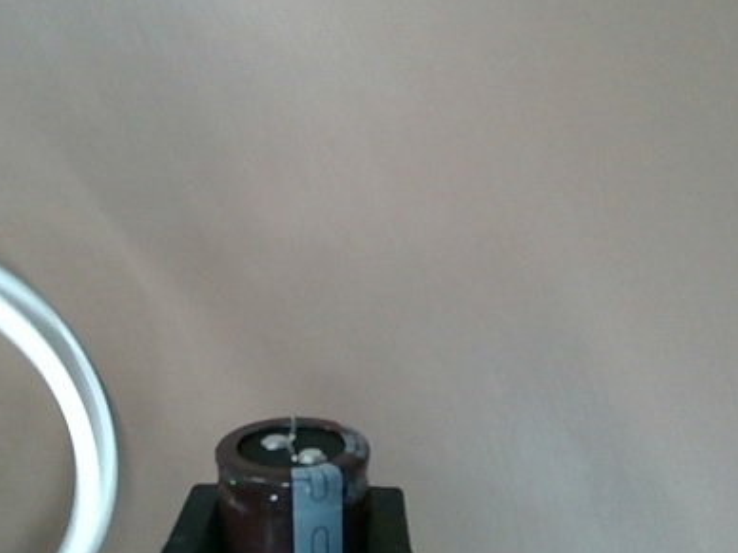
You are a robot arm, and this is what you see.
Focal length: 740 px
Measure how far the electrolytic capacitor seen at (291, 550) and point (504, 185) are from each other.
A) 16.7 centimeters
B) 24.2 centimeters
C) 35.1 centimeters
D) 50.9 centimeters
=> A
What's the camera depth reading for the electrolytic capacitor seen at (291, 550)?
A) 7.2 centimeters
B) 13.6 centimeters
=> B
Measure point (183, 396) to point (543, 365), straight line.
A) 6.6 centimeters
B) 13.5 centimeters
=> B
